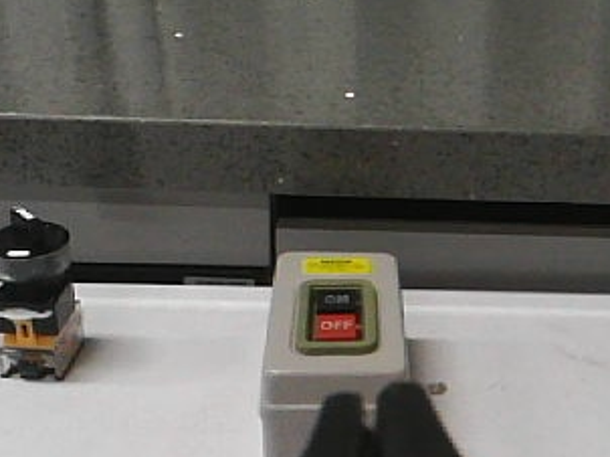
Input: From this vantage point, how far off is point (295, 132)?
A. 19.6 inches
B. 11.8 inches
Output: A. 19.6 inches
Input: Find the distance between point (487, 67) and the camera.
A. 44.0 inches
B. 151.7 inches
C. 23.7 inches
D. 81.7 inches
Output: C. 23.7 inches
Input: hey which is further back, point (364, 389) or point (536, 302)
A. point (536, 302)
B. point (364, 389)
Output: A. point (536, 302)
